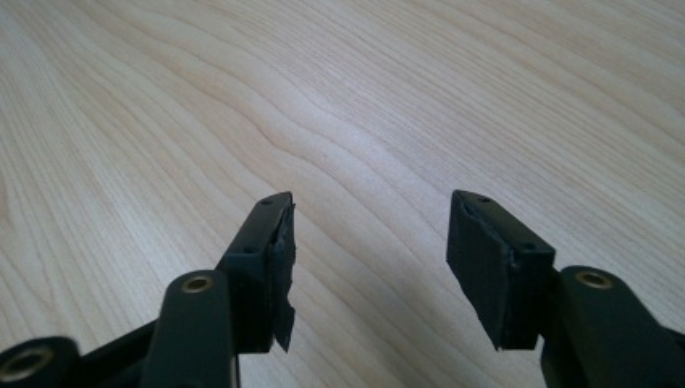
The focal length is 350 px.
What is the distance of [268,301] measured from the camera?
6.9 cm

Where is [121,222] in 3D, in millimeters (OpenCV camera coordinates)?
(-93, 12, 148)

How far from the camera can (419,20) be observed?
0.18m

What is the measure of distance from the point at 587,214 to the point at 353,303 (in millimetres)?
95

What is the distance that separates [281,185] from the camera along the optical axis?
0.15 meters

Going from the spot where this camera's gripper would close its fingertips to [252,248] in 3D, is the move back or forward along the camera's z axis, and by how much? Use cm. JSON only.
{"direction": "back", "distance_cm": 4.2}

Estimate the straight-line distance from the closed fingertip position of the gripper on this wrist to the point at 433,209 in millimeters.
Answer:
38

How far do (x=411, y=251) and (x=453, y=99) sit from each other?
7.4 centimetres

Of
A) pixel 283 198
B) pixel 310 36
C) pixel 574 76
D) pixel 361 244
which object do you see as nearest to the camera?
pixel 283 198

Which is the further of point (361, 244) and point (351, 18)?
point (351, 18)

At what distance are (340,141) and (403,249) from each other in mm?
55

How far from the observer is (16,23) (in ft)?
0.68

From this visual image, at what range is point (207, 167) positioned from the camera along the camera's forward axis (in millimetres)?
155

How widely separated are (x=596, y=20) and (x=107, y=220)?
246 millimetres

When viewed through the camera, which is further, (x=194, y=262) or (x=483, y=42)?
(x=483, y=42)

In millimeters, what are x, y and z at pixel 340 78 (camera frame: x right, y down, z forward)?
(-1, -56, 169)

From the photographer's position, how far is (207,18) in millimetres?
195

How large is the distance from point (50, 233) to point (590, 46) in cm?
25.7

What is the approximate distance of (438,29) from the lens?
17.7 centimetres

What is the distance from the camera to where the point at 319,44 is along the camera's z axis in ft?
0.59

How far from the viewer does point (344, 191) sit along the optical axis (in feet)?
0.47

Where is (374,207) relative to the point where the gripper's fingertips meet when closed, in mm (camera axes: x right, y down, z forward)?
(4, -1, 29)

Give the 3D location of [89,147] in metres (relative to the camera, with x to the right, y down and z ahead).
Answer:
(-0.119, -0.022, 0.165)

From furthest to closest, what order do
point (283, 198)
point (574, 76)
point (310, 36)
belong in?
1. point (310, 36)
2. point (574, 76)
3. point (283, 198)

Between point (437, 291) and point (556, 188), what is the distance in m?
0.06

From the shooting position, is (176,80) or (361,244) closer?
(361,244)

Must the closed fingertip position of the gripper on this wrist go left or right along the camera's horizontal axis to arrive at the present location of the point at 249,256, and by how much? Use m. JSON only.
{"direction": "left", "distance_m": 0.027}
